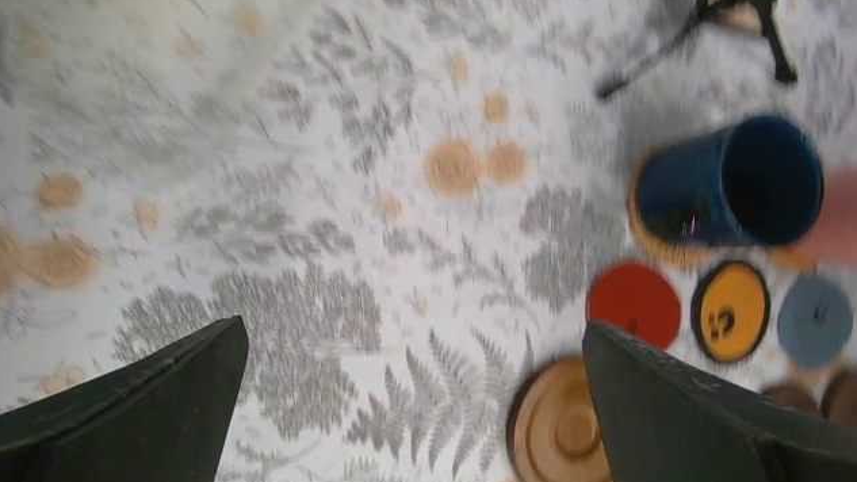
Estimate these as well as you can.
Please state whether the navy cup is down or up from the red coaster seen at (631, 301) in the image frame. Return JSON.
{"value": "up"}
With an aperture of 5 inches, is the gripper wide enough for the navy cup? Return JSON.
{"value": true}
Which vertical direction in the frame gets the navy cup over to the cork coaster seen at (555, 448)? Return JSON.
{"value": "down"}
In relation to the navy cup, is the cork coaster seen at (555, 448) right or left in the image? Return JSON.
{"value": "left"}
